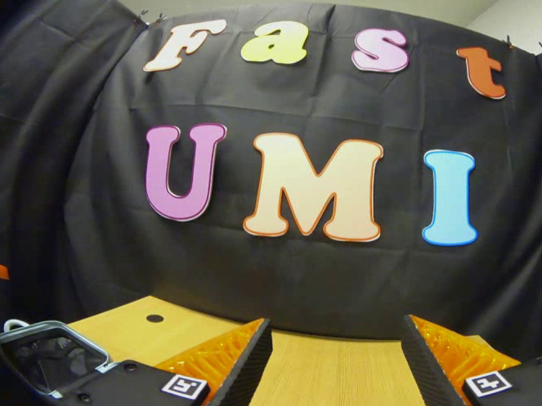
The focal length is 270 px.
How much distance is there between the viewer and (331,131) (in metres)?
0.692

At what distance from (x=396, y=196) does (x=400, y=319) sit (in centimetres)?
40.2

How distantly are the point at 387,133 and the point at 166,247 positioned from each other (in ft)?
2.510

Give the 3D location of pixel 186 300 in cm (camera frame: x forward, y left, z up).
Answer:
(77.3, 29.3, -34.9)

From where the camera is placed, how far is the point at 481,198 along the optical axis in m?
0.574

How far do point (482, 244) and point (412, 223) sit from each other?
24.2 cm

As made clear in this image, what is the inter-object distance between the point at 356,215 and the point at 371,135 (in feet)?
0.865

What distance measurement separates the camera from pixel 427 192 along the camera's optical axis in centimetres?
62.1

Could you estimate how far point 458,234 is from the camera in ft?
1.898

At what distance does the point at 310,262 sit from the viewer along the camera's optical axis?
0.674 m

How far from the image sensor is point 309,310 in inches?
26.53

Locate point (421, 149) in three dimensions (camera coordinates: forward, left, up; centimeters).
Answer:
(63.9, -42.0, 18.0)

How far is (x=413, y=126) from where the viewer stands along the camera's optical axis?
0.651m

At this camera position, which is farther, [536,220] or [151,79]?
[151,79]

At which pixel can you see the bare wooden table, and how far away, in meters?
(338, 401), 0.380 meters

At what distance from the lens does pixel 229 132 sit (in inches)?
28.94

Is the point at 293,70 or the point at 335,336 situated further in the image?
the point at 293,70
